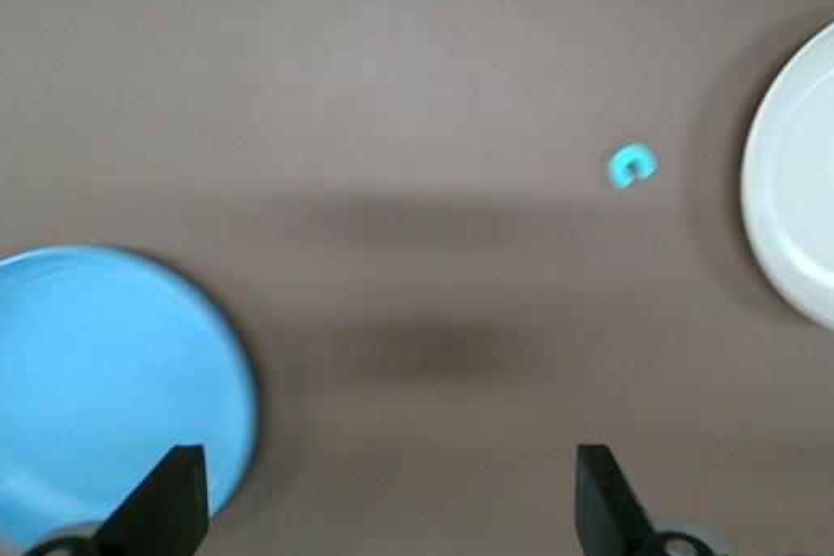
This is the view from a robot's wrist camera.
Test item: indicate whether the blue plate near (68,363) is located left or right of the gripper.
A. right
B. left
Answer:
B
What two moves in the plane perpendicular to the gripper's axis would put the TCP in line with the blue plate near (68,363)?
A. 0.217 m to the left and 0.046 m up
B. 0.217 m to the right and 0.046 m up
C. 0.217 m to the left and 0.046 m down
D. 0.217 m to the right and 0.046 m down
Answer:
C
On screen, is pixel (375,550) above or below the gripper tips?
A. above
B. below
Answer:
B
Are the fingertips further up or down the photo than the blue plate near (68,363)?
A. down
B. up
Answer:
A
